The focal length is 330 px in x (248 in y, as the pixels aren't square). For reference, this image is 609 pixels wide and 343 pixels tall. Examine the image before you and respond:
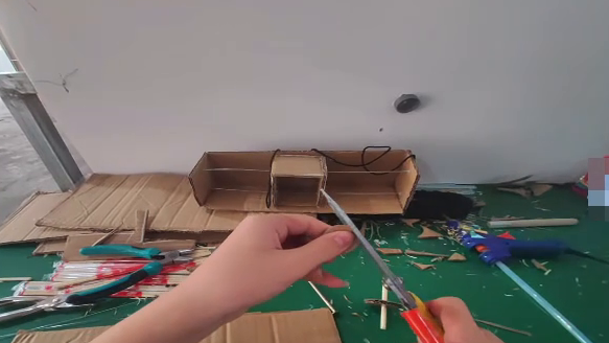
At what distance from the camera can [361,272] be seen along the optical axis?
39.5 cm

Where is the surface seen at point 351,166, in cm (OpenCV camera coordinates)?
(6.7, -0.8, 49.8)

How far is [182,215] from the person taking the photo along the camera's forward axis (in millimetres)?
475

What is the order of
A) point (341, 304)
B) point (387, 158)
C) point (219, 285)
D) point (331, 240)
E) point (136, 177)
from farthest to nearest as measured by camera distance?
point (136, 177), point (387, 158), point (341, 304), point (331, 240), point (219, 285)

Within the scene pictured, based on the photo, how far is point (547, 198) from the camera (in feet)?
1.96

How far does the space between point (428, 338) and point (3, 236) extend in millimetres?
596

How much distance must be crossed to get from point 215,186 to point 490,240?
1.309 ft

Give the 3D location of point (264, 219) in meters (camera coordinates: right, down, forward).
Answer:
(-0.026, 0.042, 0.213)

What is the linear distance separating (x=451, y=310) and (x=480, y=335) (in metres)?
0.03

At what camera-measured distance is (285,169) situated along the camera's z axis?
462mm

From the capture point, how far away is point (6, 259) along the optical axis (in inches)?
16.15

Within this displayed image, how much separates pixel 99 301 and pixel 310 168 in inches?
13.48

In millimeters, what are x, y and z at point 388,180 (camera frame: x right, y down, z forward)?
(137, 21, 568)

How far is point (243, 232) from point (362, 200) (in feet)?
1.10

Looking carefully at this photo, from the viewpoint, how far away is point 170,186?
550 millimetres

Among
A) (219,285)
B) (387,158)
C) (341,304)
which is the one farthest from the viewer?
(387,158)

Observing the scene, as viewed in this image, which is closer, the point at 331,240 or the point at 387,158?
the point at 331,240

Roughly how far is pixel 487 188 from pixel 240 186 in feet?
1.44

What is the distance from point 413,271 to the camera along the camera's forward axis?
0.40m

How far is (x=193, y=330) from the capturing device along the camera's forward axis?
166mm

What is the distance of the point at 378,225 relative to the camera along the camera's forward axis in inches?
19.98
